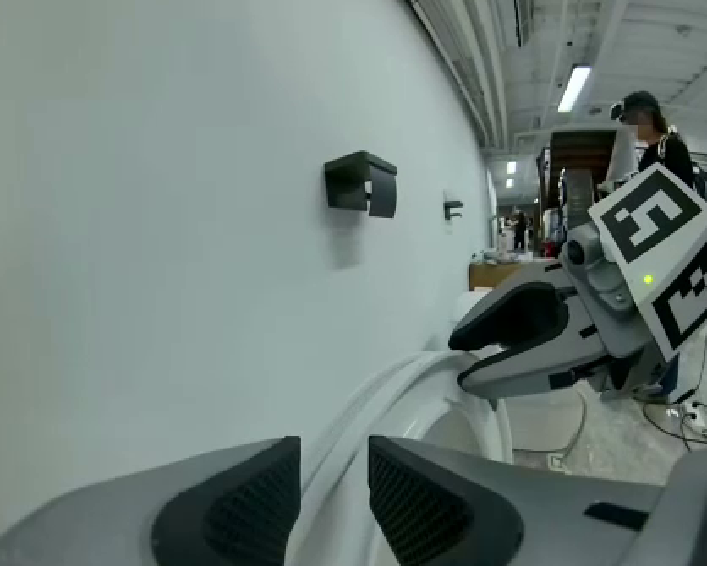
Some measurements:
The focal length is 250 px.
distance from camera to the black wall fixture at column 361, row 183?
539 millimeters.
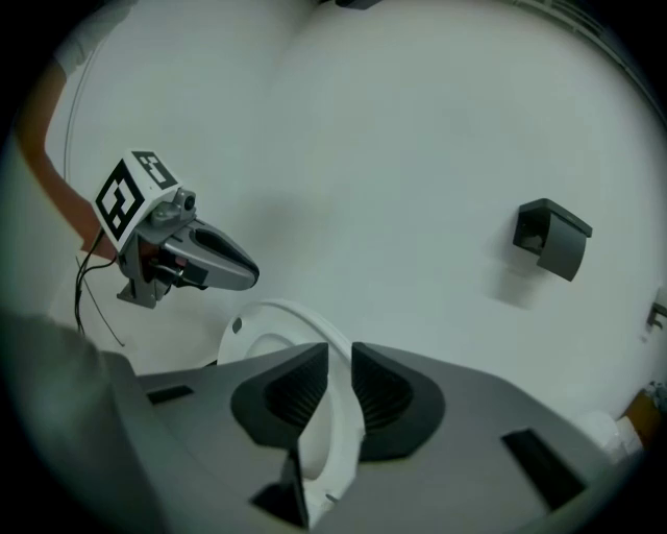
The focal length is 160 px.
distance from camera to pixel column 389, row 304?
429 millimeters.
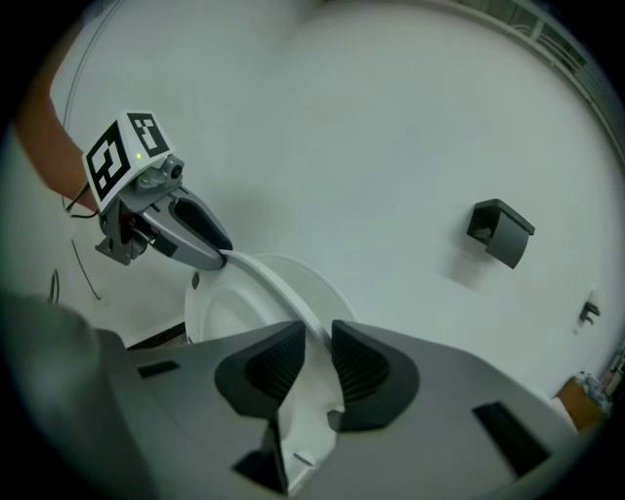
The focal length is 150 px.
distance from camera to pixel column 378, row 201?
411 millimeters.
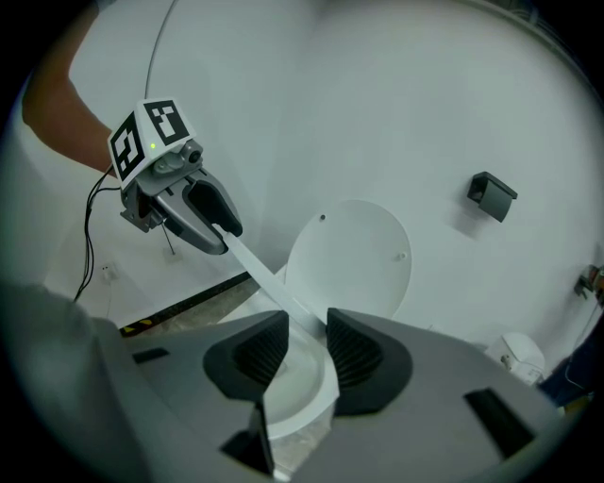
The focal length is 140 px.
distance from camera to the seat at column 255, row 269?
138 millimeters.
